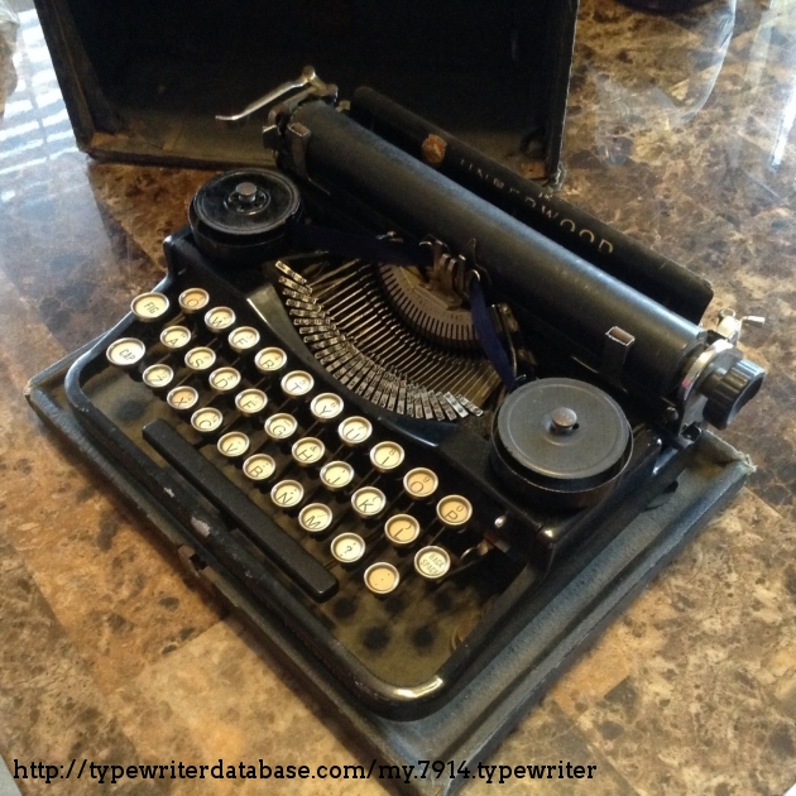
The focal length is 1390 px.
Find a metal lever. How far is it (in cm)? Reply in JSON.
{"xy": [276, 96], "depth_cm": 62.8}
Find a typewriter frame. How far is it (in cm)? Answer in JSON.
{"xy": [425, 432], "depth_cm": 56.4}
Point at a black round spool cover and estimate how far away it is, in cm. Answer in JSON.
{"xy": [569, 446], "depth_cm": 52.4}
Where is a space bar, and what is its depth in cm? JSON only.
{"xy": [241, 511], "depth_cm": 57.1}
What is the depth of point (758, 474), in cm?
64.5
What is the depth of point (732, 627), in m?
0.599
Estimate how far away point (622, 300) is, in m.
0.535
